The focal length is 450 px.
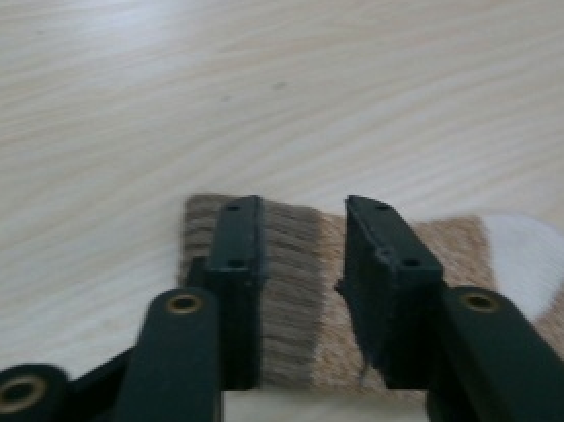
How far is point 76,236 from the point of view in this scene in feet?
0.694

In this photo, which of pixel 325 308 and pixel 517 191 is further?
pixel 517 191

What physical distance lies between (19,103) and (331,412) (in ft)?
0.739

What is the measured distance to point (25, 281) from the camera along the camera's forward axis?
200 millimetres

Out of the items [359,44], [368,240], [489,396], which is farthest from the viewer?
[359,44]

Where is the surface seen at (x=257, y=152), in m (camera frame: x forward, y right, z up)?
(0.240, -0.014, 0.032)

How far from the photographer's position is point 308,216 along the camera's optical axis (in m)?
0.224

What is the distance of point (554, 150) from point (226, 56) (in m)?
0.200

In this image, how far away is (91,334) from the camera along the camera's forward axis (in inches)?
7.64

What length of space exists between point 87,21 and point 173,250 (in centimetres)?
16.0

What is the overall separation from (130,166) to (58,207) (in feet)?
0.132

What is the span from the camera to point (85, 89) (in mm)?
246

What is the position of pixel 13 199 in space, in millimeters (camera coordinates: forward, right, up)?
(215, -133, 6)

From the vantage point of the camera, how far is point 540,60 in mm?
289

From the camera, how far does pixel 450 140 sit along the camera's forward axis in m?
0.256

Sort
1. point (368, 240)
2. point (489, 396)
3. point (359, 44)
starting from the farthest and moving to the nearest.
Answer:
point (359, 44) > point (368, 240) > point (489, 396)

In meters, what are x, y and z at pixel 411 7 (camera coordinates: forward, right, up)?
(0.298, 0.087, 0.137)

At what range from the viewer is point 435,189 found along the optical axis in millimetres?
242

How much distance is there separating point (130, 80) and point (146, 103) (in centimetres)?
1.9

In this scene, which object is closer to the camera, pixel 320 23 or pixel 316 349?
pixel 316 349

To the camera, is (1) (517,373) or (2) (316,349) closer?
(1) (517,373)

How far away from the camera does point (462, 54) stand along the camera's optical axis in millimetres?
284

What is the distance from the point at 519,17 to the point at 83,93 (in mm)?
288
